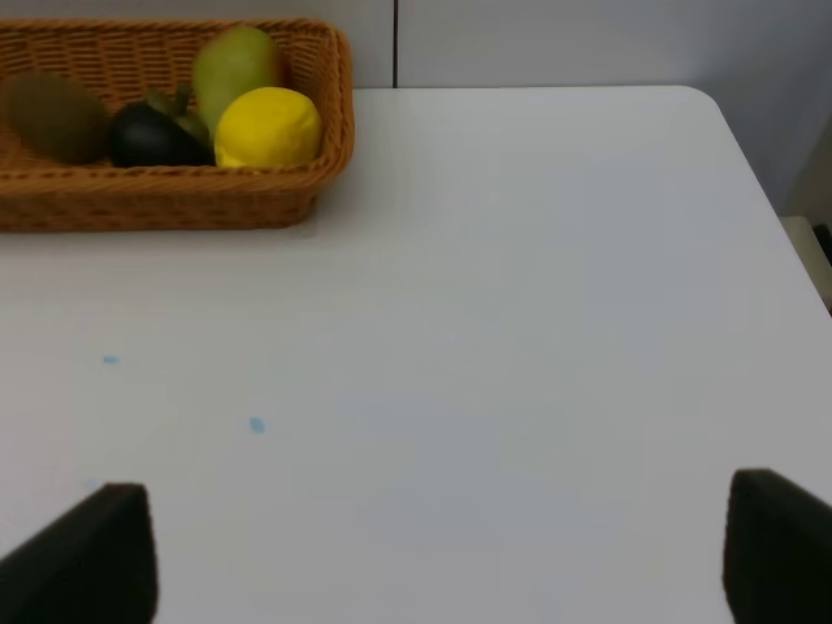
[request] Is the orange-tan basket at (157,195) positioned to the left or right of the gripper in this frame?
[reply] Left
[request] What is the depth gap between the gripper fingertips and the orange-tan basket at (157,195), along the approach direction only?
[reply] 37.6 centimeters
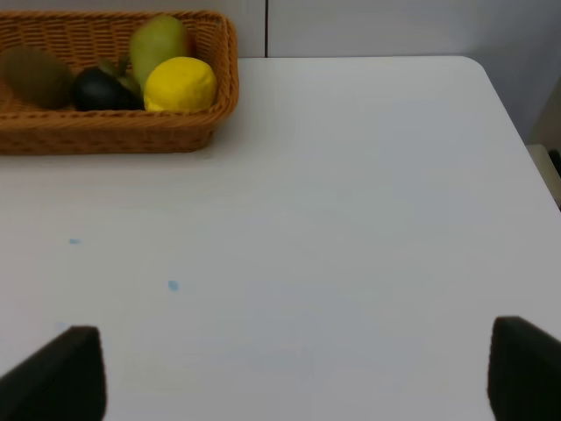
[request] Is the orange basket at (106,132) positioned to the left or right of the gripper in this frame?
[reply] Left
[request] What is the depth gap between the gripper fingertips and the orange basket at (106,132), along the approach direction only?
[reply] 38.9 centimeters
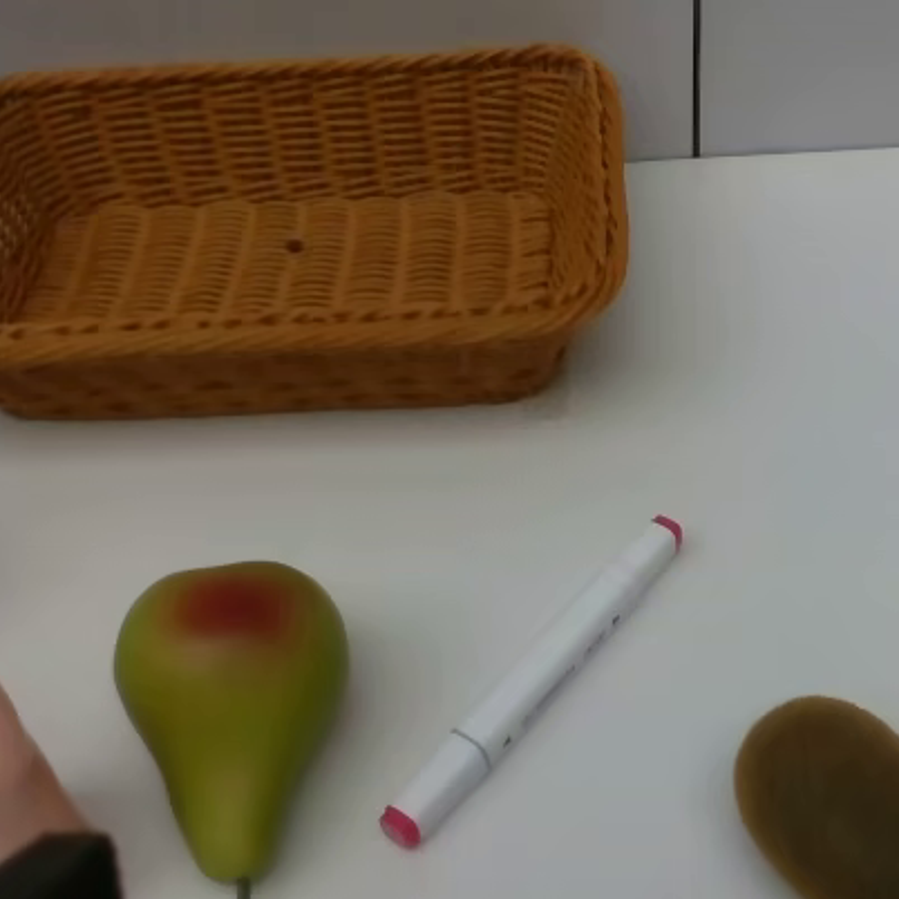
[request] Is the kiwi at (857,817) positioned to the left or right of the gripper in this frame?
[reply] Right
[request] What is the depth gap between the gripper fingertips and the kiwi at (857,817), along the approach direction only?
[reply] 21.9 centimeters
